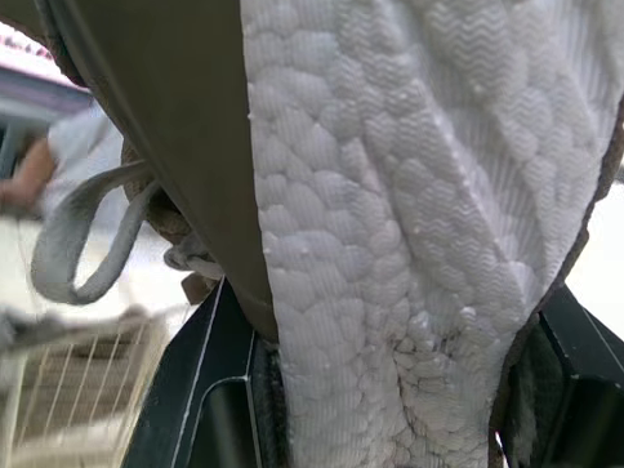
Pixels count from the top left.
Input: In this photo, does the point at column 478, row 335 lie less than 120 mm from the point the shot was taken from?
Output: yes
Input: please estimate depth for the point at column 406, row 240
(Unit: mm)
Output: 60
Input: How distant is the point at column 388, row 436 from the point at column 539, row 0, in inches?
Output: 2.5
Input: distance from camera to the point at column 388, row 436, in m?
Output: 0.074
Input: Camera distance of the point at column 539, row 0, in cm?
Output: 6.2
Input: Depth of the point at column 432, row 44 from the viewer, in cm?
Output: 6.2
